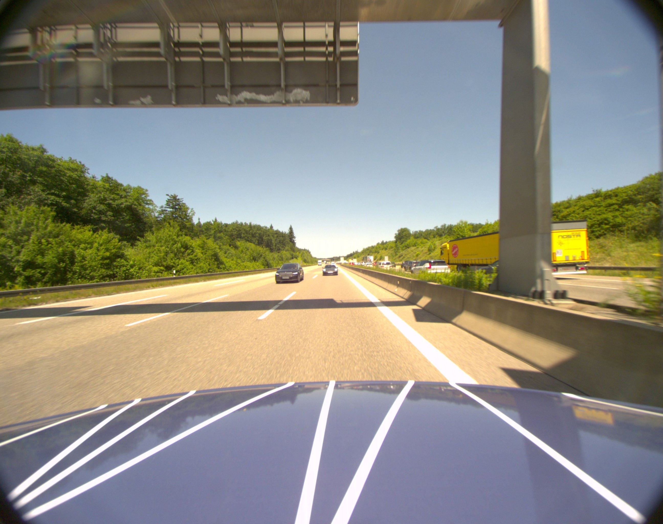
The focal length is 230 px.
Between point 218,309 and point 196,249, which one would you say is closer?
point 218,309

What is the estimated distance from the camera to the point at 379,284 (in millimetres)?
13971

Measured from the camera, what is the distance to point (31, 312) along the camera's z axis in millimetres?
9799

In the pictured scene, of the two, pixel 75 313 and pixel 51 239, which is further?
pixel 51 239

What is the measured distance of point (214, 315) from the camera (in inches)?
313

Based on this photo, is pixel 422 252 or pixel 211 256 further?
pixel 422 252

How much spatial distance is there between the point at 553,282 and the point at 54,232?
2660 cm

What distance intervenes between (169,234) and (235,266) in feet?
43.8

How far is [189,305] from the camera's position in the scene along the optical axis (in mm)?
10183

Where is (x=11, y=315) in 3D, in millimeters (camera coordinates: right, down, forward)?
(-12748, 2031, 9242)

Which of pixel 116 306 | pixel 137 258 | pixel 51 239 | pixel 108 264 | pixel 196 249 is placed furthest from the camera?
pixel 196 249

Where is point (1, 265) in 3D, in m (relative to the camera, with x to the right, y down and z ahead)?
(-19.37, 0.05, 13.63)

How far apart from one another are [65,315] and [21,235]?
38.1 ft

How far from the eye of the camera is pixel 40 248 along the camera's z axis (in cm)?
1483

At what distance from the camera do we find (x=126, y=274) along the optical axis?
19970 mm

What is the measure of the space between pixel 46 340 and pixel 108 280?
16.7 meters

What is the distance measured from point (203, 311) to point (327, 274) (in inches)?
762

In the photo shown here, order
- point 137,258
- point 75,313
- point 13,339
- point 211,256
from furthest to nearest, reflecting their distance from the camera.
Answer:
point 211,256 → point 137,258 → point 75,313 → point 13,339

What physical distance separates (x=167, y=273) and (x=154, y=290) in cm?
889

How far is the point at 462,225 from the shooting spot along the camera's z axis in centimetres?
5753

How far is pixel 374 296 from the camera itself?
10.9 meters

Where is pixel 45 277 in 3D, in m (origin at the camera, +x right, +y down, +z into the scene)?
(-19.29, 0.85, 15.63)

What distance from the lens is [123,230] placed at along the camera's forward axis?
156ft
